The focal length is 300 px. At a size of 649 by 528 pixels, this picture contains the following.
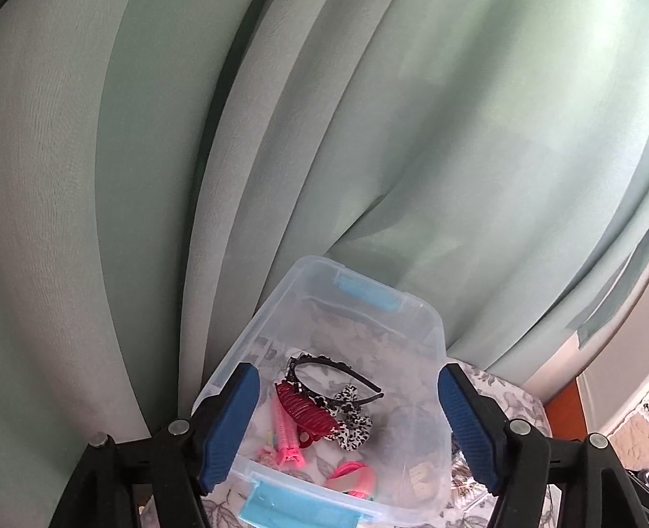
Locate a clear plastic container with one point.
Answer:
(438, 339)

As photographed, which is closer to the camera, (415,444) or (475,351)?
(415,444)

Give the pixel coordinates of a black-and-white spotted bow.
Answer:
(356, 425)

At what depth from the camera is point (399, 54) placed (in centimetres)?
29.7

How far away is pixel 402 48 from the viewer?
292 mm

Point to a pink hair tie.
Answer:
(356,476)

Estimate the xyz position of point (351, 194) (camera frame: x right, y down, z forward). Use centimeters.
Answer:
(3.8, -9.9, 41.7)

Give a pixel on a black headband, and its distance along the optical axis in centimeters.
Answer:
(334,369), 46.0 centimeters

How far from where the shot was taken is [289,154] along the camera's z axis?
1.051ft

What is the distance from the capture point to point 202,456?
0.06 metres

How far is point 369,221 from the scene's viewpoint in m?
0.44

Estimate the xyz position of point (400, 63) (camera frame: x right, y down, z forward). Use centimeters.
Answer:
(9.0, -25.6, 30.6)

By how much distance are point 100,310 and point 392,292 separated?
347 mm

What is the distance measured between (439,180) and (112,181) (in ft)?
1.20

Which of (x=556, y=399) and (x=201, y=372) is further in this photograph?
(x=556, y=399)

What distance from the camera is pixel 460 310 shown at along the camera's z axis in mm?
483

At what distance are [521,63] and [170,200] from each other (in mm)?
445

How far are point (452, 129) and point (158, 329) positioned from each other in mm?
463

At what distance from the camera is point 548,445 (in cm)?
5.1

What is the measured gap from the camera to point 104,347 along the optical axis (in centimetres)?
17.3

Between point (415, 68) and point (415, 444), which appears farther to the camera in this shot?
point (415, 68)
